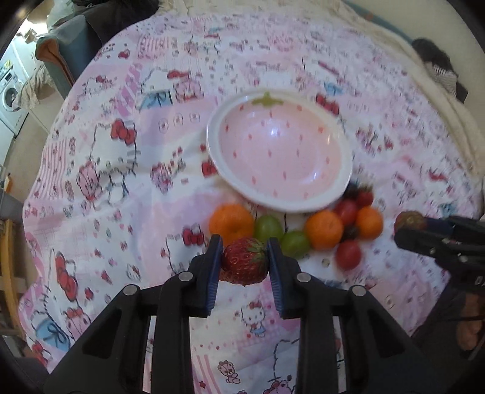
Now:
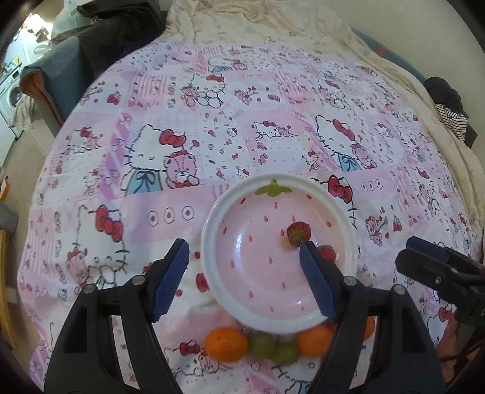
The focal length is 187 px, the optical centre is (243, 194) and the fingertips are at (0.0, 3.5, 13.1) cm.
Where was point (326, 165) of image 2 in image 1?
[312, 87]
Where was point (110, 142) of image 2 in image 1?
[124, 80]
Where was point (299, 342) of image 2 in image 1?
[308, 229]
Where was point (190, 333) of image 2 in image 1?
[194, 214]
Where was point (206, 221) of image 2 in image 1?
[209, 120]
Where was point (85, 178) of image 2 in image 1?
[102, 106]
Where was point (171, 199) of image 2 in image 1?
[179, 109]
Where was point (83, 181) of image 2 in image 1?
[100, 108]
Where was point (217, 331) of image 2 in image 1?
[222, 204]
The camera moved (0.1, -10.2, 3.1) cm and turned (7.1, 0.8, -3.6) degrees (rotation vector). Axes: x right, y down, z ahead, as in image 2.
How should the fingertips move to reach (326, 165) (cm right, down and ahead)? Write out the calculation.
In image 1: (312, 87)
Lens distortion: too large to triangulate
Depth by eye: about 26.6 cm
Right of the camera: about 12.7 cm
Down from the camera: about -4.5 cm
Offset = (right, down, depth) - fingertips = (12.7, -4.5, 26.6) - (0.0, 3.5, 13.1) = (12.7, -8.0, 13.5) cm
Would closing now pinch that exact spot? no
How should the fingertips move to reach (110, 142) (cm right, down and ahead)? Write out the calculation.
In image 1: (124, 80)
Lens distortion: too large to triangulate
Depth by eye: about 22.0 cm
Right of the camera: about -20.0 cm
Down from the camera: about -7.7 cm
Offset = (right, down, depth) - fingertips = (-20.0, -7.7, 22.0) - (0.0, 3.5, 13.1) = (-20.0, -11.2, 8.9) cm
Would closing now pinch that exact spot? no
